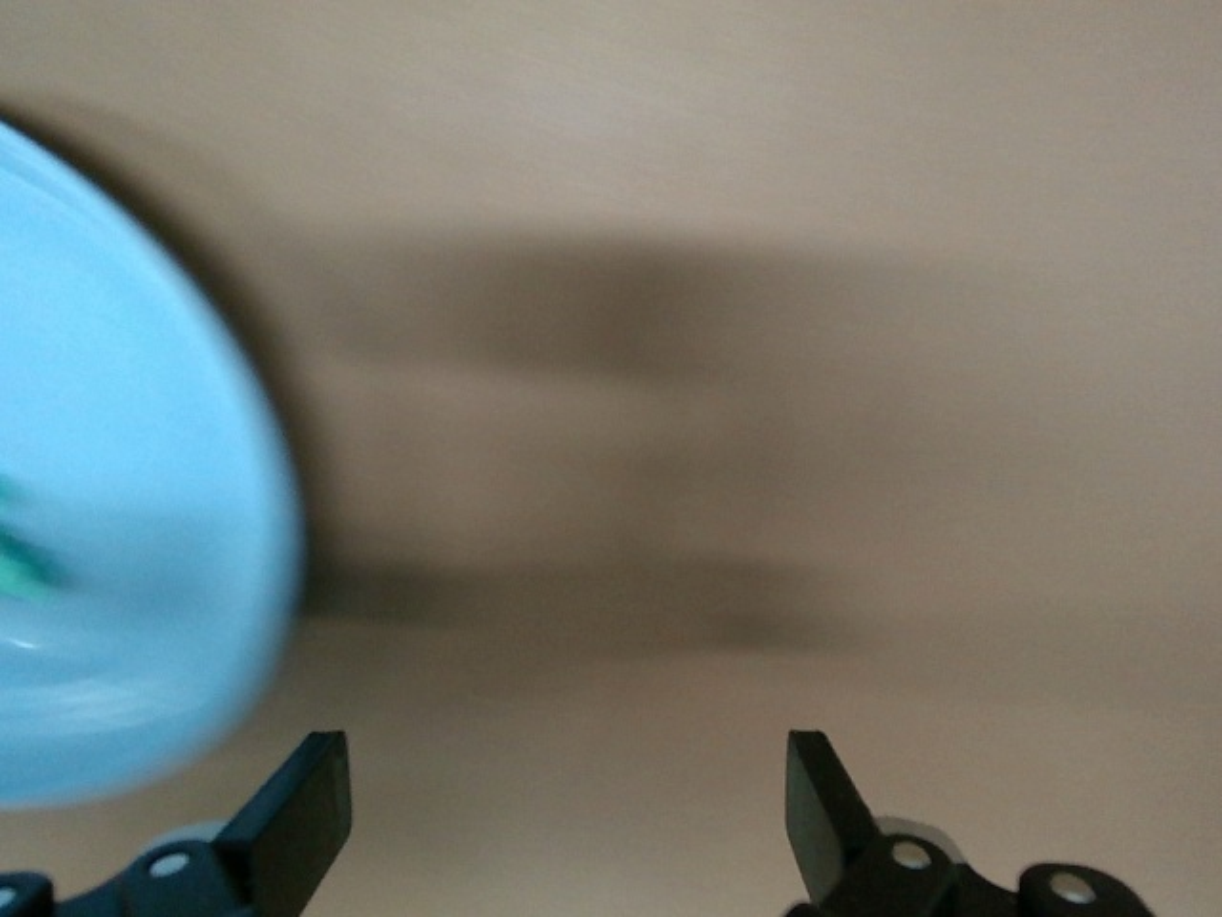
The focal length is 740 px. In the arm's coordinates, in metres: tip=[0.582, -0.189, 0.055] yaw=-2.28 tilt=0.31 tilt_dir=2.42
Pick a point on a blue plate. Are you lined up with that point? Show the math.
Blue plate: at (149, 520)
Going straight down, the gripper lands at: (581, 600)
Error right in the picture ≈ -0.118 m
Error up in the picture ≈ 0.032 m
Picture right, in the arm's axes = (cos(yaw), sin(yaw)) = (cos(-2.28), sin(-2.28)) = (-0.651, -0.759)
Picture up, in the arm's axes = (-sin(yaw), cos(yaw)) = (0.759, -0.651)
Move = error right × picture right + error up × picture up = -0.118 × (-0.651, -0.759) + 0.032 × (0.759, -0.651) = (0.101, 0.069) m
Target = tip + move = (0.582, -0.189) + (0.101, 0.069) = (0.683, -0.120) m
Length of the move = √(0.101² + 0.069²) = 0.122 m
Lined up (within 0.02 m)? 0.122 ≥ 0.02, so no
